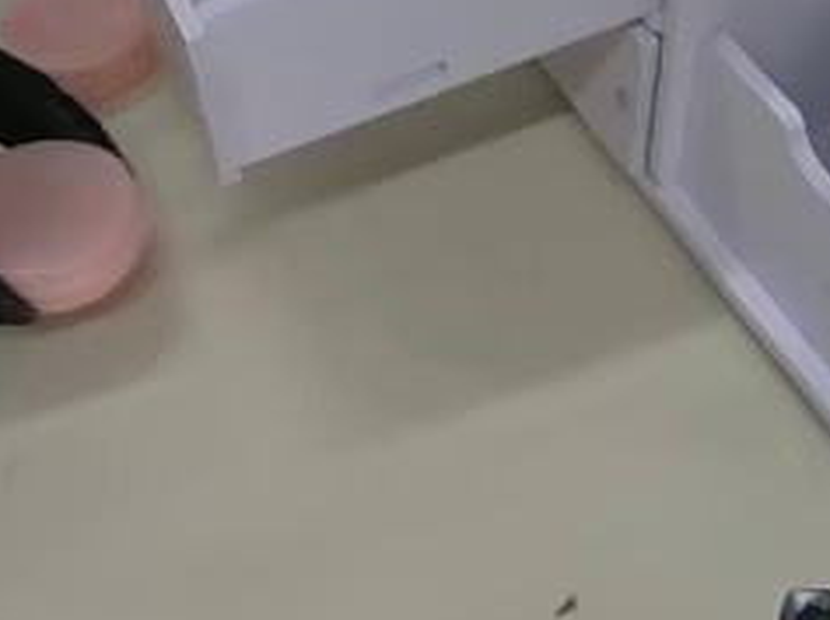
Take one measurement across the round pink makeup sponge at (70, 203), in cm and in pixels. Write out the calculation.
True size ≈ 4.6 cm
Edge pixels: (5, 276), (113, 156)
Apparent size = √((113 - 5)² + (276 - 156)²) = 161 px
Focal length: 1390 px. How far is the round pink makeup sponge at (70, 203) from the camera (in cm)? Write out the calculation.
Distance = focal length · true size / apparent size = 1390 · 4.6 / 161 = 39.7 cm
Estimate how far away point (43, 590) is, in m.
0.35
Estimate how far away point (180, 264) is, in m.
0.40
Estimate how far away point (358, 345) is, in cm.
37.9
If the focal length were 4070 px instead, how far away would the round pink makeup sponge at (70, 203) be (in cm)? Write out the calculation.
Distance = focal length · true size / apparent size = 4070 · 4.6 / 161 = 116.3 cm
